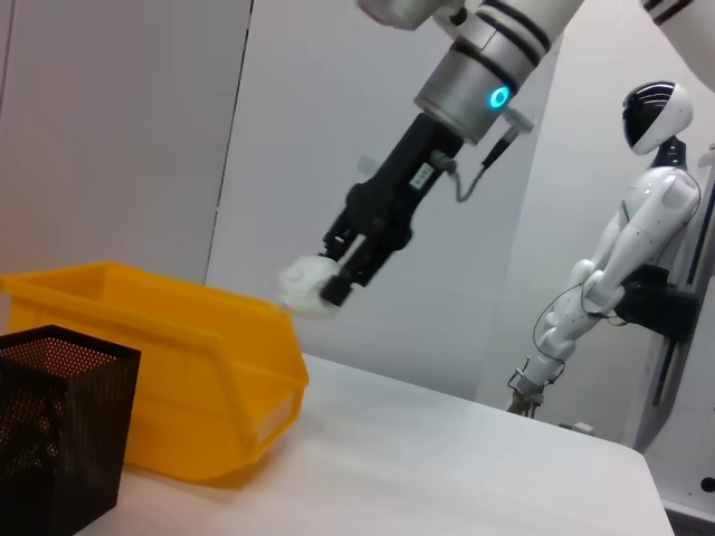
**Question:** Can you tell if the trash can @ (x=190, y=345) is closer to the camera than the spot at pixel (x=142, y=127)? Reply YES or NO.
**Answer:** YES

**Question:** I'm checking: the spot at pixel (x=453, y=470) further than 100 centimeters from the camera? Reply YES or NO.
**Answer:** NO

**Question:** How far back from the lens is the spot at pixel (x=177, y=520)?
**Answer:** 45.7 centimeters

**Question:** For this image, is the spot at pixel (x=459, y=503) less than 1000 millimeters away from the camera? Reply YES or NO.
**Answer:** YES

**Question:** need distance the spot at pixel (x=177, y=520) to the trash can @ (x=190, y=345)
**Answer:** 11.7 centimeters

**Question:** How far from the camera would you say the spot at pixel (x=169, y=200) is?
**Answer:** 81.5 centimeters

